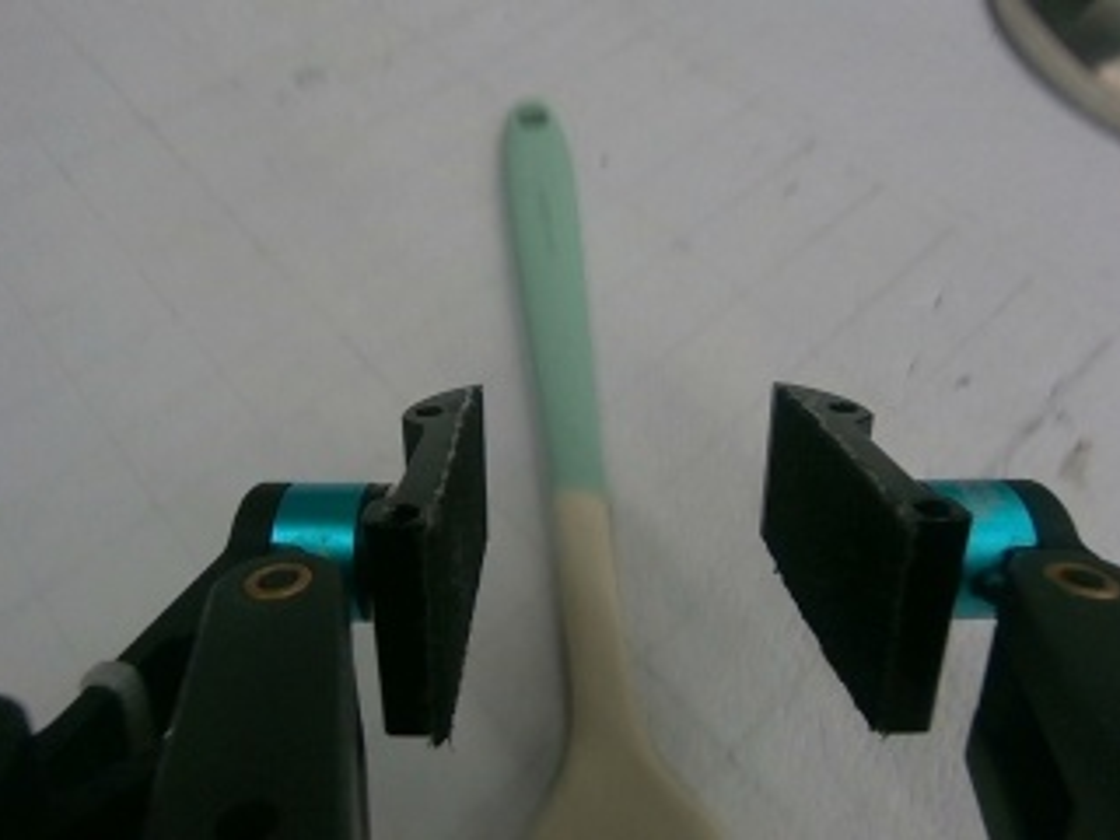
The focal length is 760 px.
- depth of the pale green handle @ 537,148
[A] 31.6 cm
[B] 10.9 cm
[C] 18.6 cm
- [C] 18.6 cm
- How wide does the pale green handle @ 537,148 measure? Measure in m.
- 0.014 m
